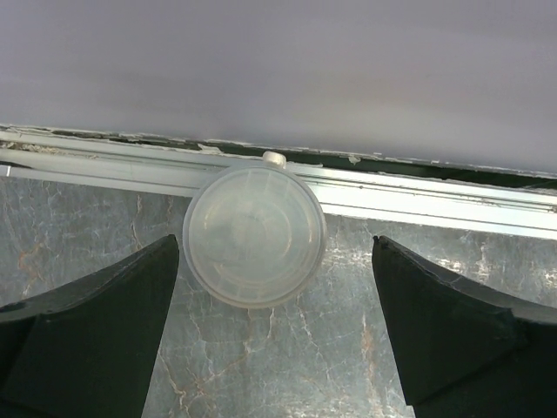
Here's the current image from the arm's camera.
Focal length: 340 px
grip width for the white lid near (256, 230): 6 cm
